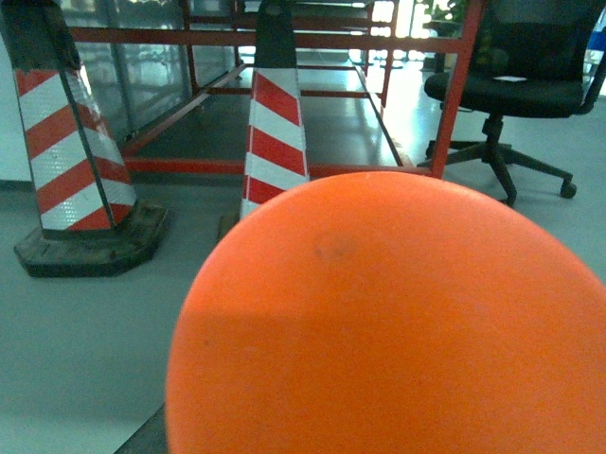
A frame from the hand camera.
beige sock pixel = not in view
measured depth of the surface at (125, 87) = 1.743m
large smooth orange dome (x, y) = (388, 321)
